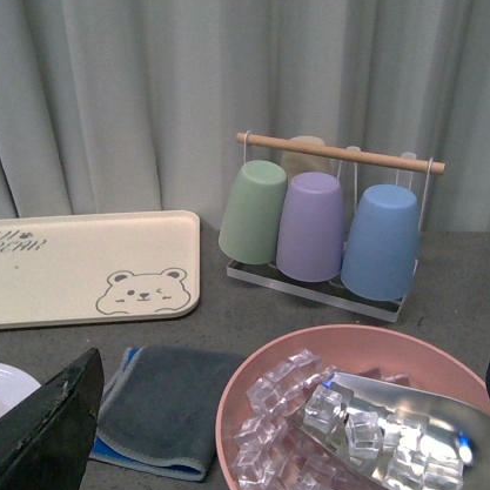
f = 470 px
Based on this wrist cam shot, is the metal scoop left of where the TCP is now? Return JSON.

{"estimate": false}

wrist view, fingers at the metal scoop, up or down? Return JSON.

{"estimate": "down"}

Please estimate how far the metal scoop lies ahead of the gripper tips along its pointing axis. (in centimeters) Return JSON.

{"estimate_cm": 13}

